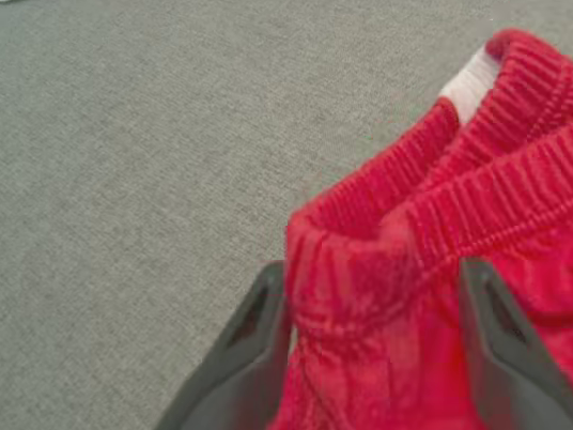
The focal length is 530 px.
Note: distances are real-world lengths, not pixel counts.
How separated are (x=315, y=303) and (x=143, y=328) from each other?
0.260 feet

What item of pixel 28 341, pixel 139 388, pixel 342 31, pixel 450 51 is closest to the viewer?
pixel 139 388

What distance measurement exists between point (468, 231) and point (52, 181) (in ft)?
0.573

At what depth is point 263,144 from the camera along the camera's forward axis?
202 mm

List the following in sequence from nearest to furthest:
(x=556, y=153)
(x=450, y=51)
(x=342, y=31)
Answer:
(x=556, y=153) < (x=450, y=51) < (x=342, y=31)

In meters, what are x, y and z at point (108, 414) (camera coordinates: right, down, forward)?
(-0.051, 0.058, 0.157)

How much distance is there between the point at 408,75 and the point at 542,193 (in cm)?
9.7

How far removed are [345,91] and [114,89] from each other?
4.44 inches

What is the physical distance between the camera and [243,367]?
0.085 m

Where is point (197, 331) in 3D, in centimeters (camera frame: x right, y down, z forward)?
(-2.6, 3.5, 16.2)

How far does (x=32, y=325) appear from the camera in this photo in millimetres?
187

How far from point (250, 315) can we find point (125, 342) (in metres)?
0.088

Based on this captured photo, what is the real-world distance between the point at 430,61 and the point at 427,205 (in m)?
0.103

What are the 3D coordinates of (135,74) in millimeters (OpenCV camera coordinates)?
(-69, -65, 259)

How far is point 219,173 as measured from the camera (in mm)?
199

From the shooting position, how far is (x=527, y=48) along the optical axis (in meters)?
0.125

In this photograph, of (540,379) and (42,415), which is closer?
(540,379)

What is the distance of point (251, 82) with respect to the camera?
22.8 centimetres

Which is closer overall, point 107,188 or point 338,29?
point 107,188

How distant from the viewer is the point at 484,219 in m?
0.123

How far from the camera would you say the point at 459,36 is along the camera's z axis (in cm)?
21.1

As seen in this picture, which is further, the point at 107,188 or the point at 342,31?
the point at 342,31

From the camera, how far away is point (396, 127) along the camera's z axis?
0.187m
